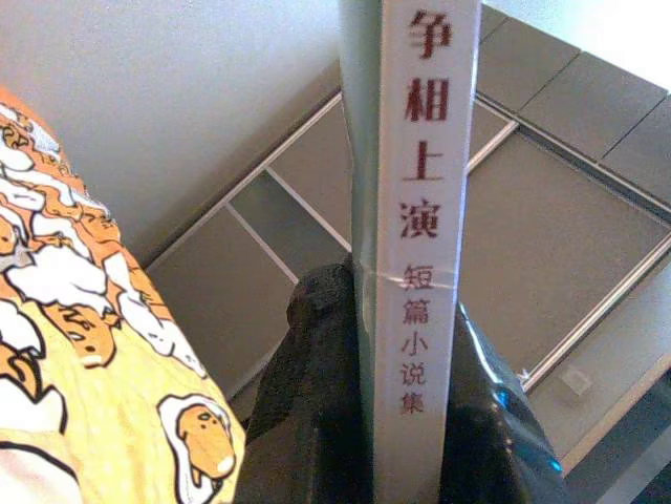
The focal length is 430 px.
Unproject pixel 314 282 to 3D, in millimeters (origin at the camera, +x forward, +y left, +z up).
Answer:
(83, 5, -6)

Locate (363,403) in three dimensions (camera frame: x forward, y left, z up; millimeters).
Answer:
(61, -3, -22)

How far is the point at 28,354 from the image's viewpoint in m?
0.442

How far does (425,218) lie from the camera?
55 millimetres

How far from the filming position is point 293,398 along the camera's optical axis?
61 mm

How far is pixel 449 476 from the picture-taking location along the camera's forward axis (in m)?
0.062

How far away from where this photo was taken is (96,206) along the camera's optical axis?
3.107ft

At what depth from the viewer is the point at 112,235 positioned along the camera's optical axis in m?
0.886

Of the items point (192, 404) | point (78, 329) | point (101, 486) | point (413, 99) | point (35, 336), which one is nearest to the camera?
point (413, 99)

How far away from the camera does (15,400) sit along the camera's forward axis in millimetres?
387

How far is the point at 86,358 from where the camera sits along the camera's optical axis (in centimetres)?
52.2

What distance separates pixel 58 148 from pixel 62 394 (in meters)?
0.832

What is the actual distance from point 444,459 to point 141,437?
0.524 meters

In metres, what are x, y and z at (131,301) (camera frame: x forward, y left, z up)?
(0.742, 0.363, -0.084)

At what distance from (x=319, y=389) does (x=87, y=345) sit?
0.585 metres

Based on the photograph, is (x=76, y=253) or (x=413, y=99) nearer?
(x=413, y=99)

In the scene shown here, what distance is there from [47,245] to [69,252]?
40 mm

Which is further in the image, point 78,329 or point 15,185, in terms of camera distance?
point 15,185

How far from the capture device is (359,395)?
0.062 metres

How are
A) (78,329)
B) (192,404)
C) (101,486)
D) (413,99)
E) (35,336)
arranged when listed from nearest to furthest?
1. (413,99)
2. (101,486)
3. (35,336)
4. (78,329)
5. (192,404)

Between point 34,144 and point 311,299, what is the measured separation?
1.101 metres

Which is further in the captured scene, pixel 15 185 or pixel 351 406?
pixel 15 185

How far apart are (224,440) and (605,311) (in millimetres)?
1239
